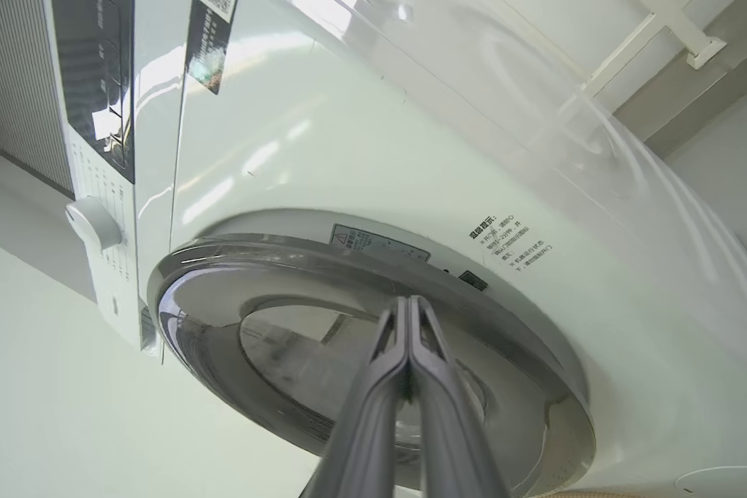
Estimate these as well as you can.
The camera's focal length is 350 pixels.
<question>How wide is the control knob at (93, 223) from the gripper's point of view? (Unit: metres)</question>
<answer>around 0.036 m</answer>
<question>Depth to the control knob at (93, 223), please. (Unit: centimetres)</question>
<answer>around 30.6 cm</answer>
